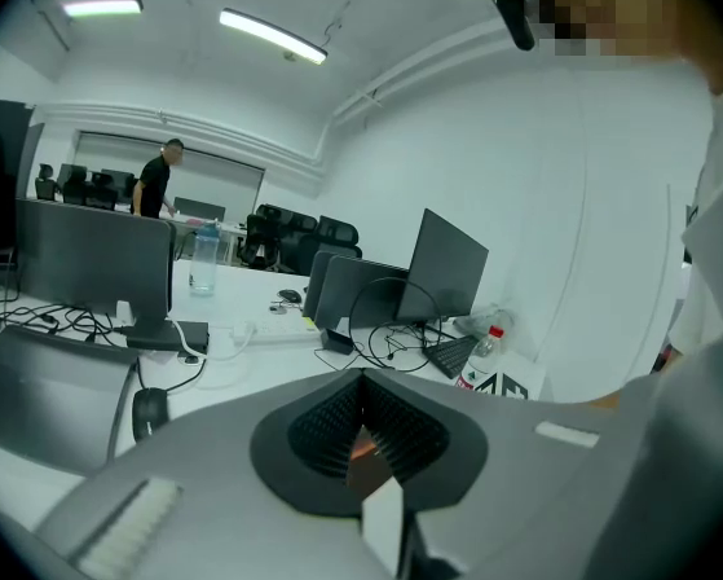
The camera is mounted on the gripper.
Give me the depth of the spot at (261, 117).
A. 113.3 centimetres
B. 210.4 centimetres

B

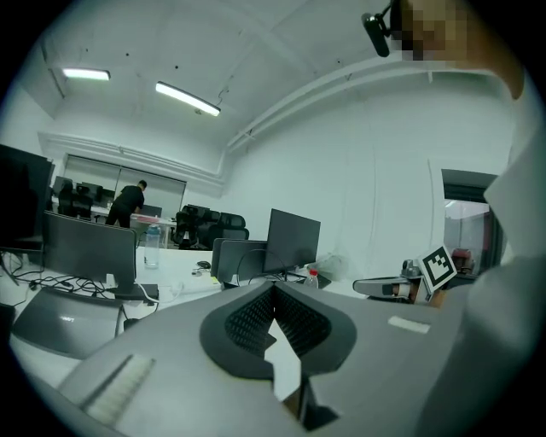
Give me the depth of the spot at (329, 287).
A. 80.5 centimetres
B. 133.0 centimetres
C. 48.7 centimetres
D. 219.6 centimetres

A

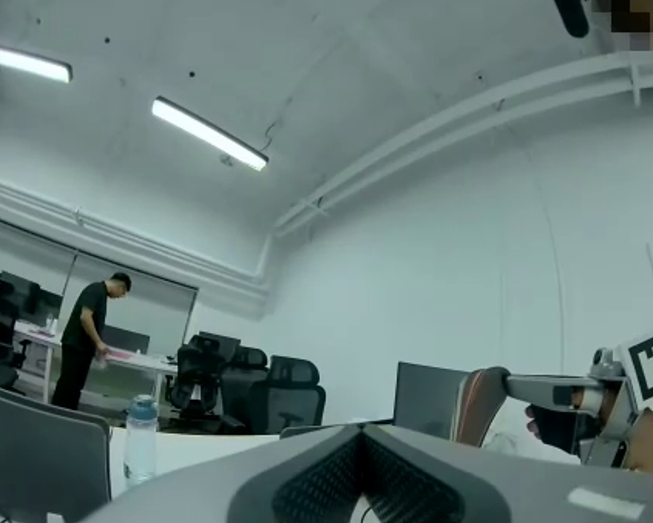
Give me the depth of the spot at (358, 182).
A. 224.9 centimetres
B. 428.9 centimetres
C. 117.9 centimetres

A

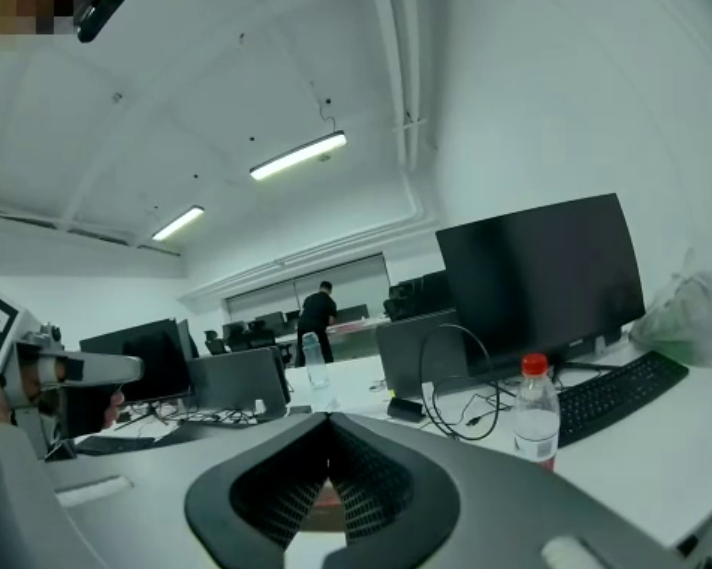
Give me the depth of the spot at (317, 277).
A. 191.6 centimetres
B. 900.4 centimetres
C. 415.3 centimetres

C

